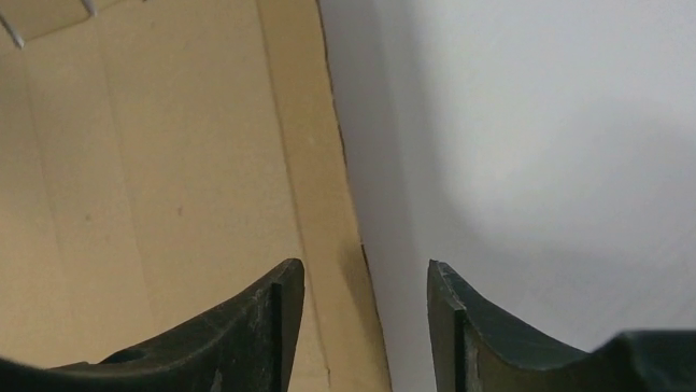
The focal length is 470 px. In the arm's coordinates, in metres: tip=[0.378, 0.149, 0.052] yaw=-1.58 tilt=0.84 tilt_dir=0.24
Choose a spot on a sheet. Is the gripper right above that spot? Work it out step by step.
Sheet: at (133, 172)
Going straight down, the gripper lands at: (396, 253)
Error right in the image ≈ -0.129 m
Error up in the image ≈ 0.034 m
Image right, in the arm's axes = (cos(yaw), sin(yaw)) = (cos(-1.58), sin(-1.58)) = (-0.009, -1.000)
Image up, in the arm's axes = (-sin(yaw), cos(yaw)) = (1.000, -0.009)
Move = error right × image right + error up × image up = -0.129 × (-0.009, -1.000) + 0.034 × (1.000, -0.009) = (0.035, 0.129) m
New position = tip + move = (0.378, 0.149) + (0.035, 0.129) = (0.413, 0.278) m
Length of the move = √(0.035² + 0.129²) = 0.134 m
Lined up (within 0.02 m)? 0.134 ≥ 0.02, so no
